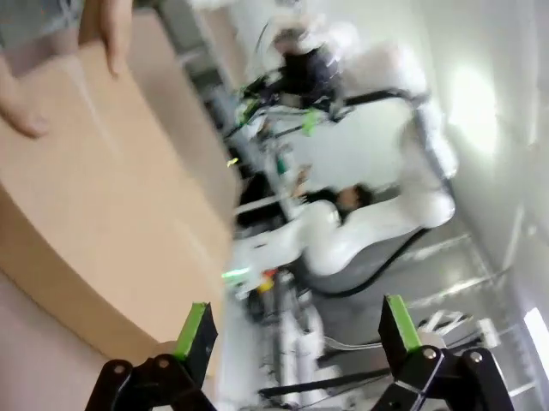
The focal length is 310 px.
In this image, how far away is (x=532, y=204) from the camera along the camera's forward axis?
5.496 feet

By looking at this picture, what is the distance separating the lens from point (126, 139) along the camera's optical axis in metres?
0.302

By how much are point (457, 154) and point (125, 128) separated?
322.8 centimetres

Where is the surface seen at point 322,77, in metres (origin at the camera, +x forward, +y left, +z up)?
(0.418, -0.070, 0.192)

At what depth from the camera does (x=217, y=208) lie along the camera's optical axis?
2.432 ft

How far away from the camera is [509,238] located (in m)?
2.116

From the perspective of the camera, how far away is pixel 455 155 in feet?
9.248

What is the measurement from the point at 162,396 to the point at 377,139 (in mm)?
3436

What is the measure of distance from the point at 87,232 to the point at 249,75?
7.031ft

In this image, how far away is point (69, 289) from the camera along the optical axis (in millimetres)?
207

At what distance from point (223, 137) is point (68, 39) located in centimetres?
143.2

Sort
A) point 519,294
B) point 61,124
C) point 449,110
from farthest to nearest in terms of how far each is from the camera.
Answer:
1. point 449,110
2. point 519,294
3. point 61,124

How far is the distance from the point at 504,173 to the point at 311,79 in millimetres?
2337

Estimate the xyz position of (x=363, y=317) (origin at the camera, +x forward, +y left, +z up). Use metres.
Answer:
(2.667, -0.815, -0.983)

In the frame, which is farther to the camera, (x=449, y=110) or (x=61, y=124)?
(x=449, y=110)

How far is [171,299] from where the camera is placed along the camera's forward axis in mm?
306

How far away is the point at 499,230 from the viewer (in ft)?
7.469

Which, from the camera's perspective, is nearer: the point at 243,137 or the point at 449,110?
the point at 243,137

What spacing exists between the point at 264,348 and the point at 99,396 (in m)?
1.053

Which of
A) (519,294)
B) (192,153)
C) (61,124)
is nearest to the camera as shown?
(61,124)

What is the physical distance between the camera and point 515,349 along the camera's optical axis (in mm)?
1960

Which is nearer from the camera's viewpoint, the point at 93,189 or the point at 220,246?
the point at 93,189

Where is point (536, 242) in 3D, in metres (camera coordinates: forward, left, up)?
(1.713, -1.946, -0.242)
